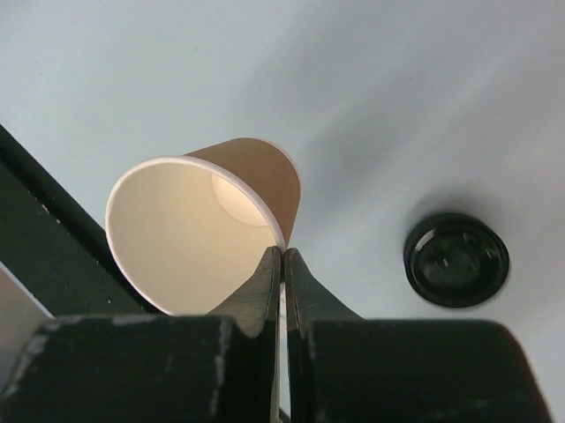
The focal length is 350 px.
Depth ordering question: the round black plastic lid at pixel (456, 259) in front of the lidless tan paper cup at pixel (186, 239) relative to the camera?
No
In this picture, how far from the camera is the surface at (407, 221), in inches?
Roughly 14.6 inches from the viewpoint.
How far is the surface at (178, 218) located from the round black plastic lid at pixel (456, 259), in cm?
Approximately 26.4 centimetres.
